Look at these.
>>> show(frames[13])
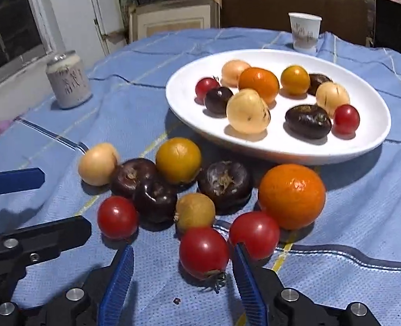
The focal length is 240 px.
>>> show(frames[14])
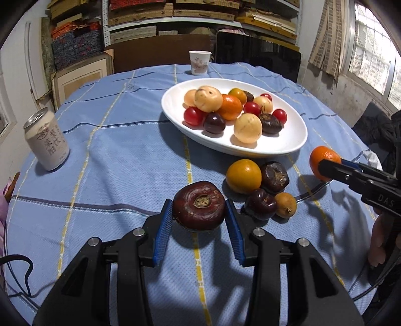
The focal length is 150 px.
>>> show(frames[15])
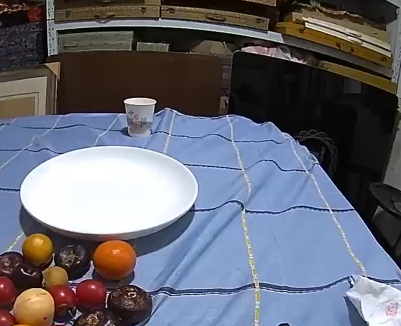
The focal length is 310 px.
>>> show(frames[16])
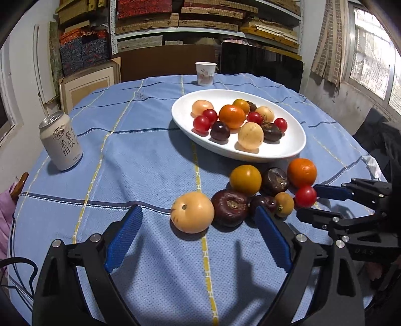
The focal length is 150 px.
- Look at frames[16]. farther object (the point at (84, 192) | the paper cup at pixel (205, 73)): The paper cup at pixel (205, 73).
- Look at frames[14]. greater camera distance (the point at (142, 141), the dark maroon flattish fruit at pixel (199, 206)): The point at (142, 141).
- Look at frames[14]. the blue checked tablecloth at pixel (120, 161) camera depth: 184mm.
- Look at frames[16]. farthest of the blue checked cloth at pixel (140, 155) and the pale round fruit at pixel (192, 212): The blue checked cloth.
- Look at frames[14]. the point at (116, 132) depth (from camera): 229mm.
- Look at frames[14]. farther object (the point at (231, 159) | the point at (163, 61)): The point at (163, 61).
